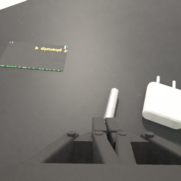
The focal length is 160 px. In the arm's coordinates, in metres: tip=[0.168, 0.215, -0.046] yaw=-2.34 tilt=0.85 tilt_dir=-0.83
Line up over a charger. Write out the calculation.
Charger: at (164, 104)
Going straight down, the gripper lands at: (98, 147)
Gap right in the picture ≈ 0.069 m
Gap up in the picture ≈ 0.040 m
Picture right, in the arm's axes = (cos(yaw), sin(yaw)) = (cos(-2.34), sin(-2.34)) = (-0.696, -0.718)
Picture up, in the arm's axes = (-sin(yaw), cos(yaw)) = (0.718, -0.696)
Move = gap right · picture right + gap up · picture up = 0.069 · (-0.696, -0.718) + 0.040 · (0.718, -0.696) = (-0.019, -0.077) m
Target = tip + move = (0.168, 0.215) + (-0.019, -0.077) = (0.149, 0.138) m
Distance to move = √((-0.019)² + (-0.077)²) = 0.079 m
Lined up already (within 0.02 m)? 0.079 ≥ 0.02, so no
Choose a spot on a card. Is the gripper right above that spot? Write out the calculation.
Card: at (34, 56)
Going straight down, the gripper lands at: (98, 147)
Gap right in the picture ≈ -0.084 m
Gap up in the picture ≈ 0.122 m
Picture right, in the arm's axes = (cos(yaw), sin(yaw)) = (cos(-2.34), sin(-2.34)) = (-0.696, -0.718)
Picture up, in the arm's axes = (-sin(yaw), cos(yaw)) = (0.718, -0.696)
Move = gap right · picture right + gap up · picture up = -0.084 · (-0.696, -0.718) + 0.122 · (0.718, -0.696) = (0.146, -0.025) m
Target = tip + move = (0.168, 0.215) + (0.146, -0.025) = (0.314, 0.190) m
Distance to move = √(0.146² + (-0.025)²) = 0.148 m
Lined up (within 0.02 m)? 0.148 ≥ 0.02, so no
